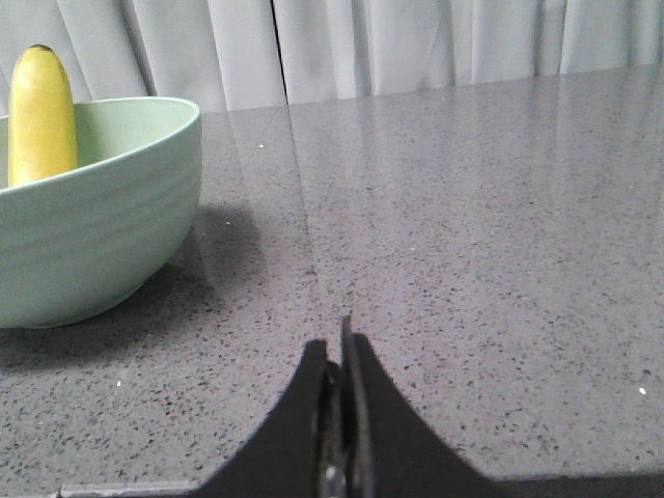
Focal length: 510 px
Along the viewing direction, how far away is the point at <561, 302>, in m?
About 0.259 metres.
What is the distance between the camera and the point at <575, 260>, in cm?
That's 29.1 centimetres.
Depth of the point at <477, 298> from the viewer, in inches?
Approximately 10.6 inches.
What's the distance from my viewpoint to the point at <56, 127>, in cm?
Its depth is about 33.8 centimetres.
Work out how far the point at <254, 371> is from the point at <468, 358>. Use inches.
Roughly 3.9 inches in a straight line.
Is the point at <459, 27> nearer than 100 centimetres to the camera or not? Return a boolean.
true
